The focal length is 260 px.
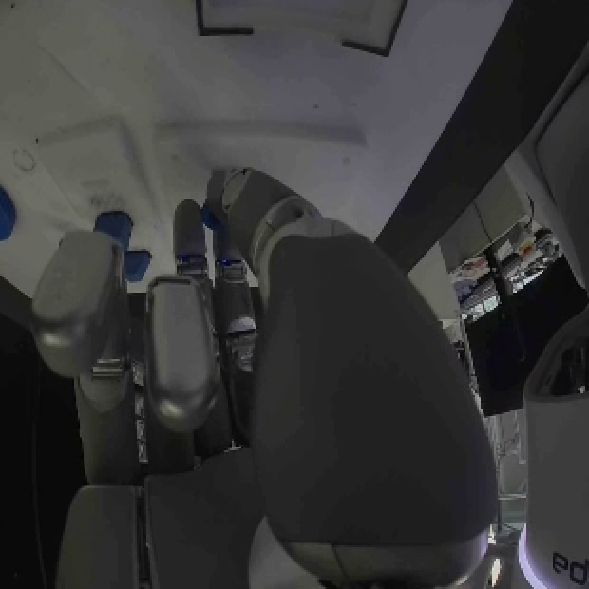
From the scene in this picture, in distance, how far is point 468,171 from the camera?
6.39 inches

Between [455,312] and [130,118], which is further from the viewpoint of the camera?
[455,312]

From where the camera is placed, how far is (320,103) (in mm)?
109

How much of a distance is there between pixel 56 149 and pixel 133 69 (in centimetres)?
5.9

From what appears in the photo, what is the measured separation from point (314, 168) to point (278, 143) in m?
0.026

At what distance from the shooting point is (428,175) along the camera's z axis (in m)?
0.161

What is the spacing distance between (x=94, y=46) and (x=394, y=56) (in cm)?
12.6

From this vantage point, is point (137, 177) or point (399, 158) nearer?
point (137, 177)

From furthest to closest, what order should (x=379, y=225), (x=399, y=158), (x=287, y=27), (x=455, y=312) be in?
1. (x=455, y=312)
2. (x=379, y=225)
3. (x=399, y=158)
4. (x=287, y=27)

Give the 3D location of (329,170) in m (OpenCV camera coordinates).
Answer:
(0.021, -0.057, 0.140)

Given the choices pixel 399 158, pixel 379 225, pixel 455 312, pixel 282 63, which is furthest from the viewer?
pixel 455 312

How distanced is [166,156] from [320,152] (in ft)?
0.261

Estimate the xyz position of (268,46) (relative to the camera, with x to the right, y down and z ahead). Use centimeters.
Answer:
(-0.9, -8.0, 8.5)

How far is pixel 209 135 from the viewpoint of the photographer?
108mm

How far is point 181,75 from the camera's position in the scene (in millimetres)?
86

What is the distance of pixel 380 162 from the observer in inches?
5.73

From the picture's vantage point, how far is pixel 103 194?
11.9 centimetres

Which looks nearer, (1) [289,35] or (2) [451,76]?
(1) [289,35]

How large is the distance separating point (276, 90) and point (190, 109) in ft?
0.130

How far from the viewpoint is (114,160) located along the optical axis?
0.347ft

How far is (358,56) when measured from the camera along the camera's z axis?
0.299 ft

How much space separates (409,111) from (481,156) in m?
0.082

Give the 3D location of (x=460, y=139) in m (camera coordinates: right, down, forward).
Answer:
(0.109, -0.079, 0.136)
